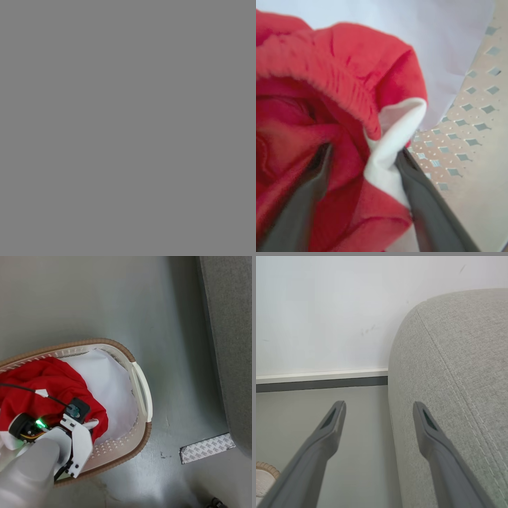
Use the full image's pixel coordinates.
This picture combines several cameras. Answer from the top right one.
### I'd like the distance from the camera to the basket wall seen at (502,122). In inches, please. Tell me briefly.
4.5in, roughly.

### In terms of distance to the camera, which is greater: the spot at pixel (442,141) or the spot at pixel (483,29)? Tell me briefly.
The spot at pixel (442,141) is further.

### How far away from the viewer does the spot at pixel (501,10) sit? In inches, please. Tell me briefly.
The spot at pixel (501,10) sits about 4.0in away.

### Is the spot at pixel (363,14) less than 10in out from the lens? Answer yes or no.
yes

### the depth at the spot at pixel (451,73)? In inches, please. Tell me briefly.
5.7in from the camera.

